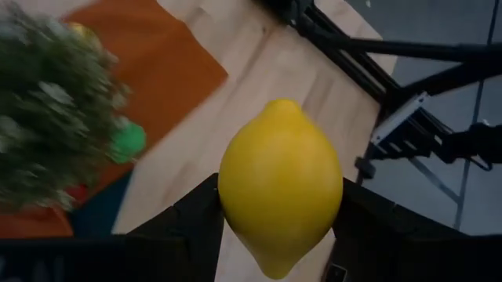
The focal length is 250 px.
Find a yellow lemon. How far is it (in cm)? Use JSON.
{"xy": [280, 184], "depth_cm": 7.9}
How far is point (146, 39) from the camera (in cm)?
41.1
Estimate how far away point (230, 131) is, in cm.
45.7
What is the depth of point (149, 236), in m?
0.057
